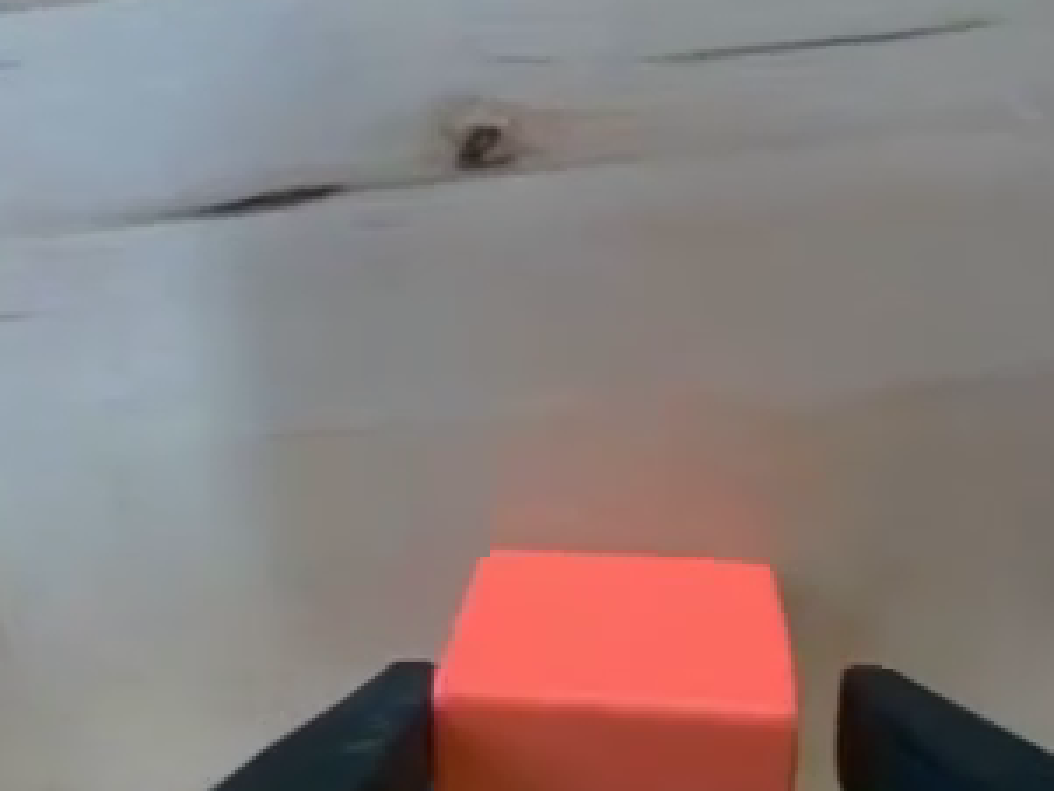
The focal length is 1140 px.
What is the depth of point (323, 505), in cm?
12.0
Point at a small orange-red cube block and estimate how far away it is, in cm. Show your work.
Position in the image: (618, 764)
Edge pixels: (436, 746), (796, 772)
Size in pixels = sqrt((796 - 436)^2 + (772 - 746)^2) = 361 px
True size ≈ 3.0 cm
Depth = focal length * true size / size in pixels = 1140 * 3.0 / 361 = 9.5 cm
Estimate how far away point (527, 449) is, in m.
0.116
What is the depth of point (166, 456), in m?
0.121
